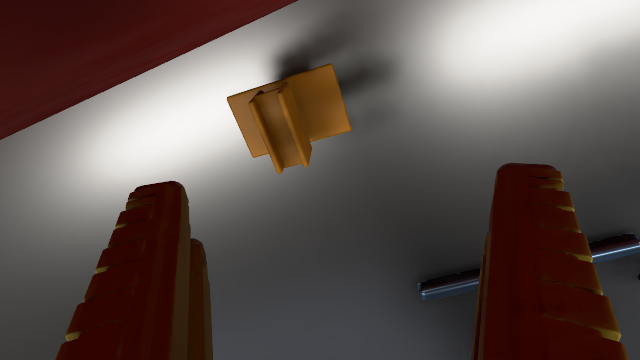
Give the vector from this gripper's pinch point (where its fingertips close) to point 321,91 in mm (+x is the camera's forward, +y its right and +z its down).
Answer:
(89, -6, -77)

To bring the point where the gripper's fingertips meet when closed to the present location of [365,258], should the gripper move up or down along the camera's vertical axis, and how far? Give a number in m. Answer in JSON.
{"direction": "down", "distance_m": 0.056}

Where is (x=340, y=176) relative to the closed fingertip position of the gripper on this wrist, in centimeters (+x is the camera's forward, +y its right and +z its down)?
(12.4, 0.9, -1.8)

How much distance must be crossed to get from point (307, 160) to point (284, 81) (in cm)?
6.1

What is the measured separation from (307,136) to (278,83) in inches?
1.65

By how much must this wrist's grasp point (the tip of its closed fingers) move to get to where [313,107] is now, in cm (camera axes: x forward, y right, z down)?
(9.5, -1.2, -6.7)

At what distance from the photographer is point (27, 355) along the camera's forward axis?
0.416 meters

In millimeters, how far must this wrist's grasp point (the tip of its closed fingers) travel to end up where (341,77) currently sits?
123

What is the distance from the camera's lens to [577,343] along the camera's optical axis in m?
0.062

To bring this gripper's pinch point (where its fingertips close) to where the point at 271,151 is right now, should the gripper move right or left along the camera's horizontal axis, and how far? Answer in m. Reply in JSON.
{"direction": "left", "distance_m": 0.037}

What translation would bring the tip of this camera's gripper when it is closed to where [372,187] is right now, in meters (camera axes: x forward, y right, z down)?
(0.127, 0.035, -0.009)

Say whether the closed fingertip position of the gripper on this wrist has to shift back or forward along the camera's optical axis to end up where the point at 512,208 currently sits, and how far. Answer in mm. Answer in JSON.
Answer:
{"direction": "back", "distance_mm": 44}

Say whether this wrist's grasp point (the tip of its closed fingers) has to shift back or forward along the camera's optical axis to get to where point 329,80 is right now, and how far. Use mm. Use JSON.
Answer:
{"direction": "forward", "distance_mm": 85}

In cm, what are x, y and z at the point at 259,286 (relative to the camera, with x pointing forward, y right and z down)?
(33.4, -6.0, 10.5)

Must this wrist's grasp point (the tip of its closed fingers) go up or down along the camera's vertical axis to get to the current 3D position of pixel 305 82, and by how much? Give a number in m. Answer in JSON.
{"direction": "up", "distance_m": 0.082}

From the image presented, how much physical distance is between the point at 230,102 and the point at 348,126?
86 mm

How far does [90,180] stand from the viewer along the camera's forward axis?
0.287m

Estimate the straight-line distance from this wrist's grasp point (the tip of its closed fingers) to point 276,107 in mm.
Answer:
92

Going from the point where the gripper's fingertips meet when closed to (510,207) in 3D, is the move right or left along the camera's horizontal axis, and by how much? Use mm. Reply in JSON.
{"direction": "right", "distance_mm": 51}

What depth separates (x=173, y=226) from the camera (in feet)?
0.365
